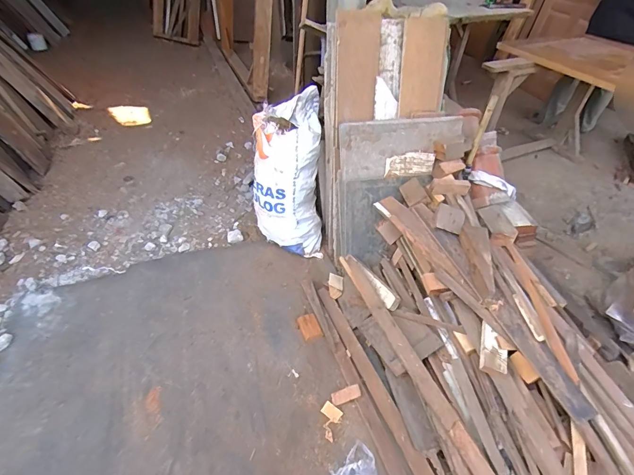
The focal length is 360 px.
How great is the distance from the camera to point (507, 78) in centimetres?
213.7

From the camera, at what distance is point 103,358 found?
1.488 m

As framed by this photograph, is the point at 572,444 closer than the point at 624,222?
Yes

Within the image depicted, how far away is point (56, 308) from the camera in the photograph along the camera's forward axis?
5.378ft

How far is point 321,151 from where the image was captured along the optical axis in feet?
5.910

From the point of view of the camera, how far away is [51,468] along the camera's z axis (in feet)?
4.014

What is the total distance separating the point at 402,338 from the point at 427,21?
1.306 metres

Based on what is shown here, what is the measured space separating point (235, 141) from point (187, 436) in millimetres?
2056

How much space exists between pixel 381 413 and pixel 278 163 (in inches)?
44.52

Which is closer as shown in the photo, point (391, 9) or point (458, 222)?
point (458, 222)

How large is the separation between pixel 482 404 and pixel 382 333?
40.4 centimetres

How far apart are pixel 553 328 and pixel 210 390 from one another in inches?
48.89

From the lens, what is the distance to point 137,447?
1.283 m

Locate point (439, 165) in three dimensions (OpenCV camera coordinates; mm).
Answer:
(543, -320, 1618)

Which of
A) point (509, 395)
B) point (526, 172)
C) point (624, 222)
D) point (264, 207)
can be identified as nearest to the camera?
point (509, 395)

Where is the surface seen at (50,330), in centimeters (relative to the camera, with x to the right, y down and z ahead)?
(-113.5, 39.6, 155.3)

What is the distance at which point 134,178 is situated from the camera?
235.1cm

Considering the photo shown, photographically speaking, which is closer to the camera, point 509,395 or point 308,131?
point 509,395

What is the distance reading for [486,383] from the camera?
3.931 feet

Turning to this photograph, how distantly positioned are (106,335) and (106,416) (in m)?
0.341

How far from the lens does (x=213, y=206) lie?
7.307ft

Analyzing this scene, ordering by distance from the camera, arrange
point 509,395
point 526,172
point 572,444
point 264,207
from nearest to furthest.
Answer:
point 572,444
point 509,395
point 264,207
point 526,172

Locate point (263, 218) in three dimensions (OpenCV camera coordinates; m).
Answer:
(-0.277, -0.099, 1.884)
